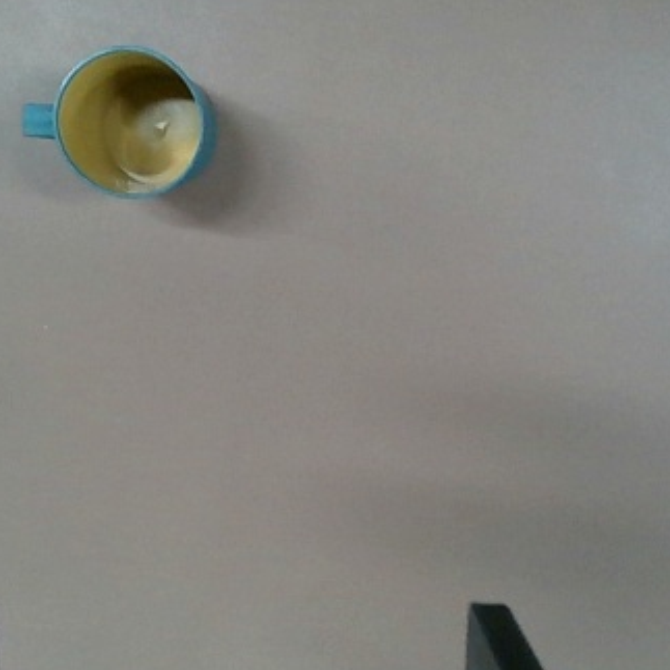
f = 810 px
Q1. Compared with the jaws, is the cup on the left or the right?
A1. Left.

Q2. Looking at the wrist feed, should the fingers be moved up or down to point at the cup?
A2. Up.

